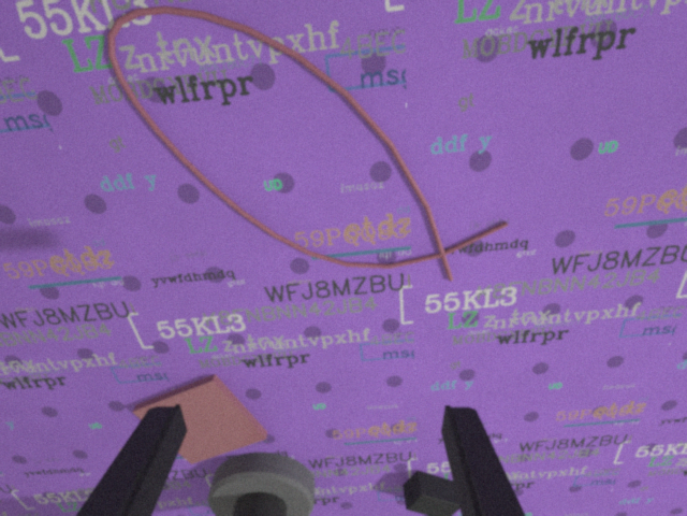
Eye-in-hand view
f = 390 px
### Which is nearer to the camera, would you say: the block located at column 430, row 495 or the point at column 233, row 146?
point at column 233, row 146

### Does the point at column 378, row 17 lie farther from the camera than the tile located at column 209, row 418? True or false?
false

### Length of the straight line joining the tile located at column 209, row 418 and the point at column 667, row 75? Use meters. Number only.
0.348

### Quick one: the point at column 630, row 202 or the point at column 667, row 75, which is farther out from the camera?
point at column 630, row 202

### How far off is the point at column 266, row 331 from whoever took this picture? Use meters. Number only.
0.264

